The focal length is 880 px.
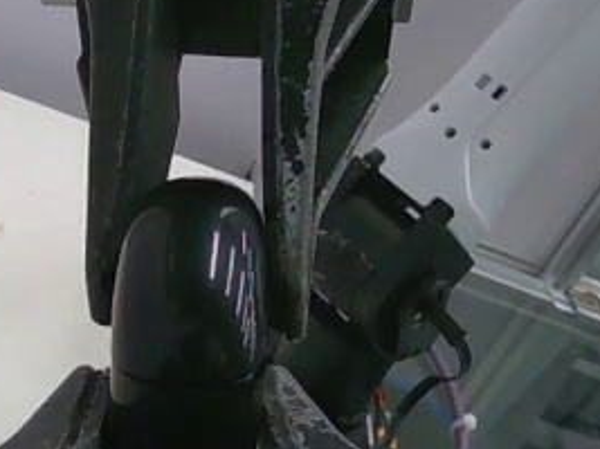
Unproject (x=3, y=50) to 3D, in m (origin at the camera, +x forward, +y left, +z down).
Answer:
(0.737, 0.253, -0.149)

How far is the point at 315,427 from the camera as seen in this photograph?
0.112 metres

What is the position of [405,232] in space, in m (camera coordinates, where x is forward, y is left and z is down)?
(0.447, -0.051, 0.004)

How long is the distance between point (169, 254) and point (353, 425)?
410 mm

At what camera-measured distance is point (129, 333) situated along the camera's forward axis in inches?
4.61

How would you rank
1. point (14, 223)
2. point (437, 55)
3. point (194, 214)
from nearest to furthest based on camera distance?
point (194, 214)
point (14, 223)
point (437, 55)

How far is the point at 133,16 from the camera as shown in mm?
127

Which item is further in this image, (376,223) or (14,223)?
(14,223)

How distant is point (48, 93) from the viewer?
755mm

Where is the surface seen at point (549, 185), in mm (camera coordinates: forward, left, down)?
(808, -215, -33)

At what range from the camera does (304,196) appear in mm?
130

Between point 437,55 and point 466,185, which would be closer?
point 466,185

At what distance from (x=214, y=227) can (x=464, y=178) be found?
0.343 meters

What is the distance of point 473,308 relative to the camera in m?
0.759

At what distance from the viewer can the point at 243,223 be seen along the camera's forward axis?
0.403ft

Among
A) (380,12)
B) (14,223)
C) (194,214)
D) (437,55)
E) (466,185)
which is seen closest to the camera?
(194,214)

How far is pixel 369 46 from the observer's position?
0.579 feet

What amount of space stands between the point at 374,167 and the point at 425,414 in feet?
0.639

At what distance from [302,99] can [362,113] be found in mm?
46

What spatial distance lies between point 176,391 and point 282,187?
0.108 feet

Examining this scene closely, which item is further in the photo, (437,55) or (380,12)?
(437,55)

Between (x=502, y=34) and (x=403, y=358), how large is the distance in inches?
6.77

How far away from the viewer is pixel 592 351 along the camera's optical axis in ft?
2.513
